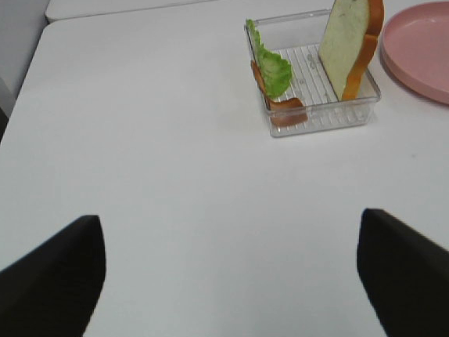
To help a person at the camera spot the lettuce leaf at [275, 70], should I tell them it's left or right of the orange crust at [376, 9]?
left
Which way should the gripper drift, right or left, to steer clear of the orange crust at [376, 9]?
left
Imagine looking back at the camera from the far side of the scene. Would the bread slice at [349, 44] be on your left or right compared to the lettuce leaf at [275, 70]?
left
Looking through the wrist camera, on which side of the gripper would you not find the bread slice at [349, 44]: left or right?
left
